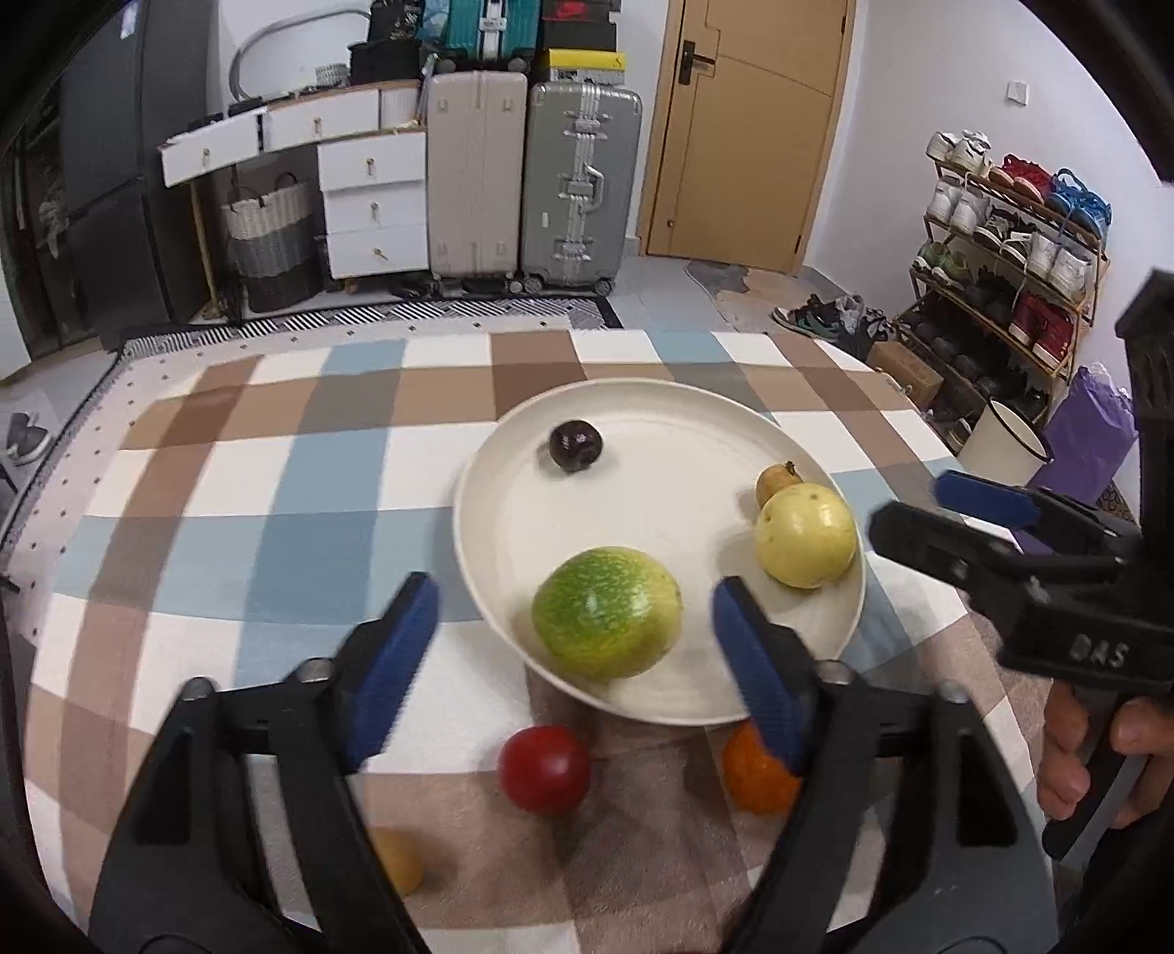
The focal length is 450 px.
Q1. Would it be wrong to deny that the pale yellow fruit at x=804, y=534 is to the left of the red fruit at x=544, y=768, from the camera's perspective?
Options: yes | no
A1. no

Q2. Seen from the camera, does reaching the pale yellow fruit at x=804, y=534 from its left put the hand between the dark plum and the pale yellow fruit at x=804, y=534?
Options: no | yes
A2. yes

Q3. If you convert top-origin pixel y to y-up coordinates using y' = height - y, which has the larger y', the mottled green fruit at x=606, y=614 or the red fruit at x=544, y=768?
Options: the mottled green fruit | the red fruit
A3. the mottled green fruit

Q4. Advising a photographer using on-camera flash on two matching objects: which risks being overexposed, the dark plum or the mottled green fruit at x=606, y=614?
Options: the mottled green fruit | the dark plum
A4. the mottled green fruit

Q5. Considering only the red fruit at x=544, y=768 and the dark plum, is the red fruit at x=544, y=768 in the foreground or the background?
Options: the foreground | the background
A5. the foreground

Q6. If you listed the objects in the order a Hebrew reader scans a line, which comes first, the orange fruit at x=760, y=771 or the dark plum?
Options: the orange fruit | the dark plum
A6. the orange fruit

